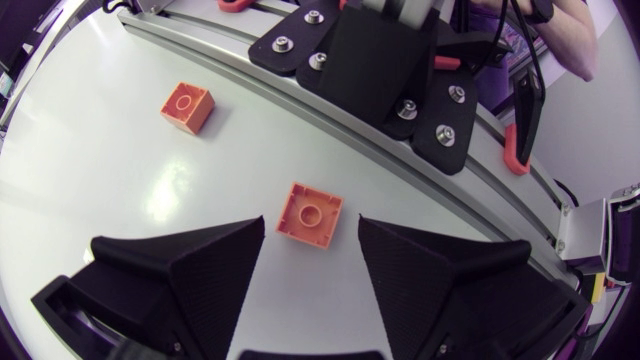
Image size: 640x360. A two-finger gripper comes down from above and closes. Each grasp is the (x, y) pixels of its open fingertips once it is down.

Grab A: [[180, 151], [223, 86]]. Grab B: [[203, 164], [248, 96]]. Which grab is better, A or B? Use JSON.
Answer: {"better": "A", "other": "misses"}

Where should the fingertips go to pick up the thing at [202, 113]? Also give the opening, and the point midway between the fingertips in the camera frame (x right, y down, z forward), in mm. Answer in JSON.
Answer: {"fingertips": [[168, 145], [214, 83]], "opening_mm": 64, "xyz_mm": [-97, -41, 164]}

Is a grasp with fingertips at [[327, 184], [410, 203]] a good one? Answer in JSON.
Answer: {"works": false, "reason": "finger_hits_object"}

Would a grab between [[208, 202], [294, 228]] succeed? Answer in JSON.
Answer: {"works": false, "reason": "finger_hits_object"}

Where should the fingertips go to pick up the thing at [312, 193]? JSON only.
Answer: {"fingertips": [[269, 203], [348, 230]]}

